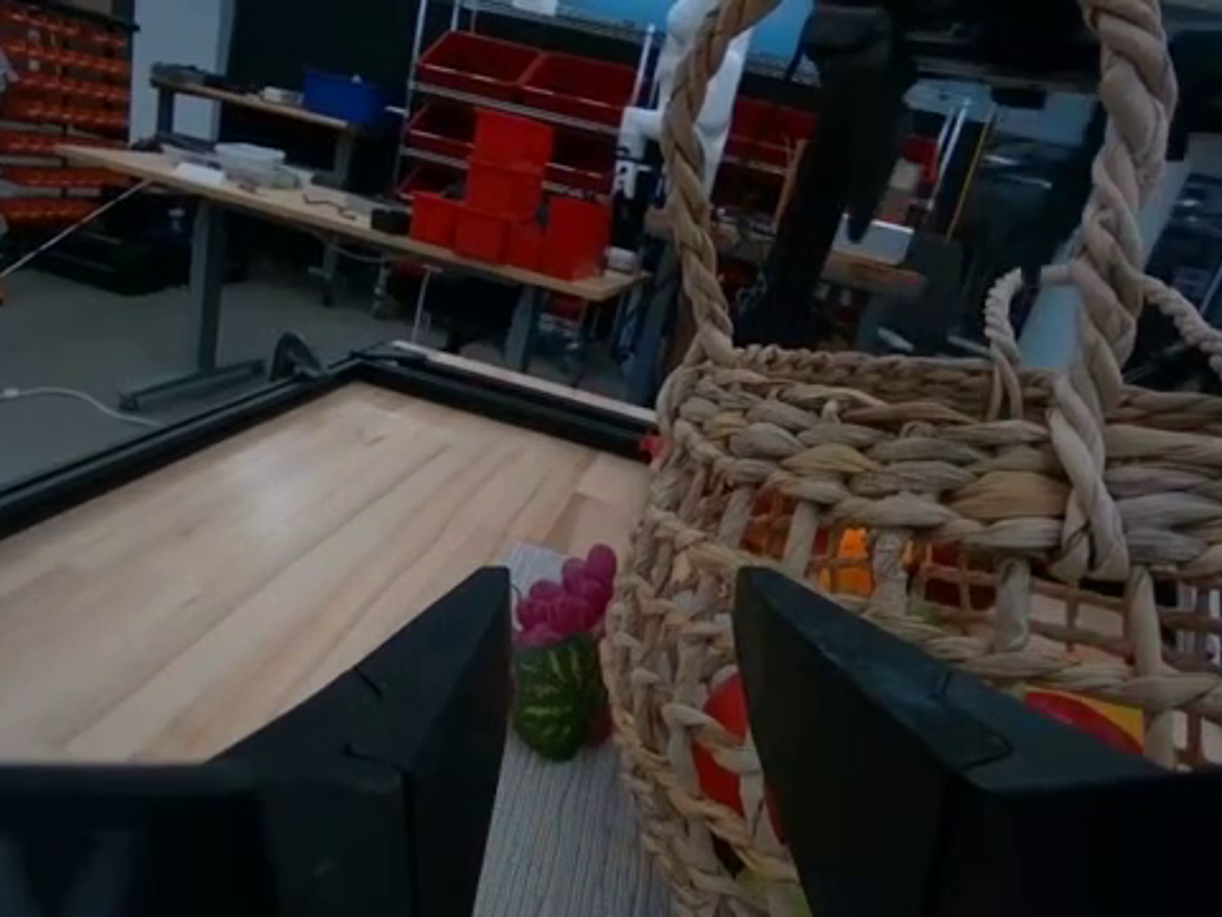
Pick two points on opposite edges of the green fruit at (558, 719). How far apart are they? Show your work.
Physical size ≈ 5.1 cm
Opposite edges: (558, 643), (558, 760)
Size in pixels = 760 - 643 = 117 px
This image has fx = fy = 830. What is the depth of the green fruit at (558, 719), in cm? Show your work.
Distance from the camera = focal length × physical size / size in pixels = 830 × 5.1 / 117 = 36.2 cm
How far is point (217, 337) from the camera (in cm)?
338.7
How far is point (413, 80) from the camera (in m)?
3.94
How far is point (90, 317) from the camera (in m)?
3.59
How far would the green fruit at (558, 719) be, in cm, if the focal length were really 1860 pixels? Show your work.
Distance from the camera = focal length × physical size / size in pixels = 1860 × 5.1 / 117 = 81.1 cm
